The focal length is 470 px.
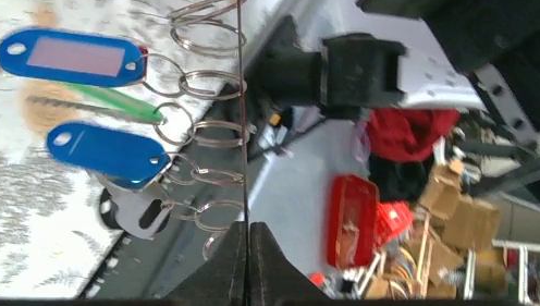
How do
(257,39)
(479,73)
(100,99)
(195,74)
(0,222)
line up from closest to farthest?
(479,73), (0,222), (100,99), (195,74), (257,39)

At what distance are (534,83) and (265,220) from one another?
383 millimetres

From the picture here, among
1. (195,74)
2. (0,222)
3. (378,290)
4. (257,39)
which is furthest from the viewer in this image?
(378,290)

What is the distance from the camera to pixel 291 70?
1.704ft

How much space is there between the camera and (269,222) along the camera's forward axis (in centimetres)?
58.0

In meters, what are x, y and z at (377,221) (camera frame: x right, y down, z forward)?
(0.239, 0.154, 1.048)

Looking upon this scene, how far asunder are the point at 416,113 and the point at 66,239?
2.576 ft

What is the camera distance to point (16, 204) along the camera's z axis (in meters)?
0.27

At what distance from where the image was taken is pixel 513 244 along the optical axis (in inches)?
168.63

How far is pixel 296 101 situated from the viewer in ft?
1.75

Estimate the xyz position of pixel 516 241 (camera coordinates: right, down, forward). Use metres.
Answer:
(2.303, 0.826, 4.389)

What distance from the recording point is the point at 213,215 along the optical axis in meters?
0.46

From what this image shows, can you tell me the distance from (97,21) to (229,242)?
260mm

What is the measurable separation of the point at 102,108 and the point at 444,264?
13.600ft

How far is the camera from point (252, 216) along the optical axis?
0.54 m

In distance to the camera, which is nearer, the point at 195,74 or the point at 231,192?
the point at 195,74

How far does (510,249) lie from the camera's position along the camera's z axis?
166.03 inches

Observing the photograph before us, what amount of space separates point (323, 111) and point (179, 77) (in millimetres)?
174

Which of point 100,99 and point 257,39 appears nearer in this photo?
point 100,99

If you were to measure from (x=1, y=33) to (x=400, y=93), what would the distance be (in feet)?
1.19

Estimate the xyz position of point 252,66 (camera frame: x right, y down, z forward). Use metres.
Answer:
(-0.020, -0.094, 0.519)

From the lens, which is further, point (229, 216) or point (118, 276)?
point (229, 216)

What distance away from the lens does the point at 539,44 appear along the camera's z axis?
0.23 metres
